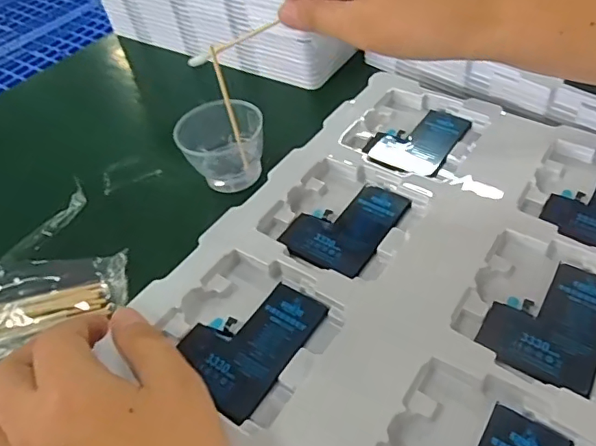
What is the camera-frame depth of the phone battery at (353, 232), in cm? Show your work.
Opposite edges: (375, 186), (314, 266)
True size across the view: about 6.7 cm
Apparent size = sqrt((375 - 314)^2 + (266 - 186)^2) = 101 px
Focal length: about 510 px
Depth = focal length * true size / apparent size = 510 * 6.7 / 101 = 33.8 cm
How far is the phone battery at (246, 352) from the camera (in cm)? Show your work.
Opposite edges: (310, 296), (220, 413)
True size across the view: about 8.3 cm
Apparent size = sqrt((310 - 220)^2 + (413 - 296)^2) = 148 px
Depth = focal length * true size / apparent size = 510 * 8.3 / 148 = 28.6 cm
